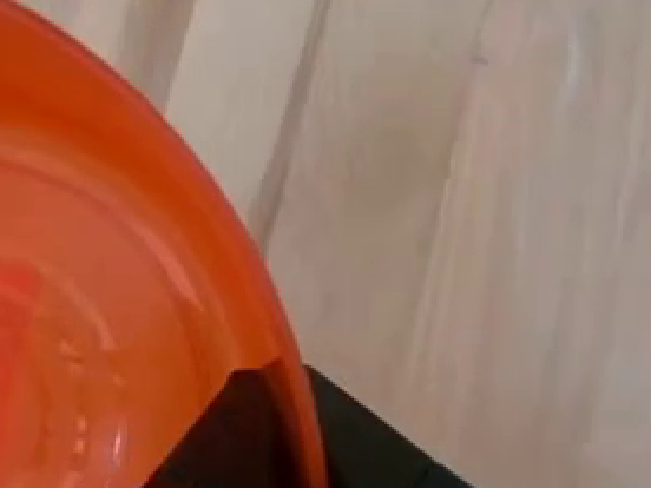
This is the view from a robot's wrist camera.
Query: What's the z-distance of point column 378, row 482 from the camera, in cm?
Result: Approx. 7.2 centimeters
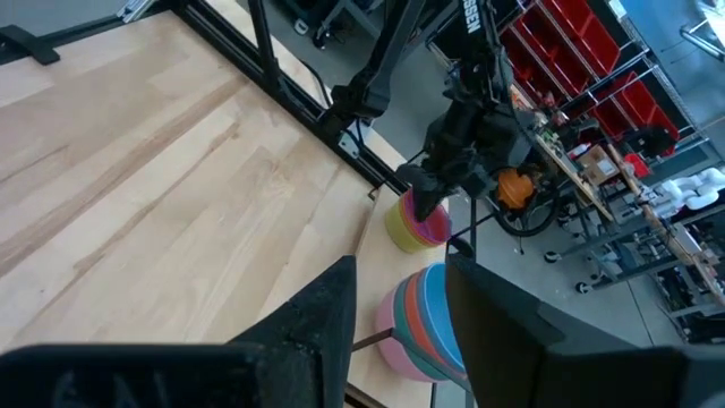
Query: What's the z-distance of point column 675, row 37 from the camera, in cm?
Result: Approx. 393.0 centimeters
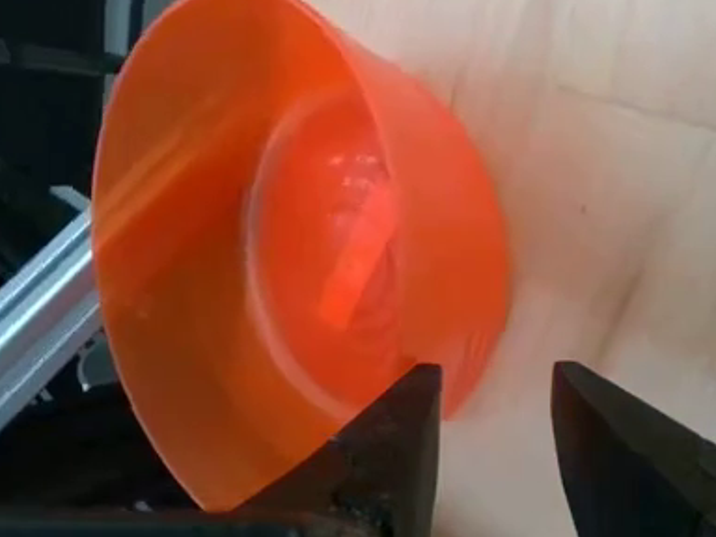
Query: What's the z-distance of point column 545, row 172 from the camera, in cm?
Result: Approx. 13.2 centimeters
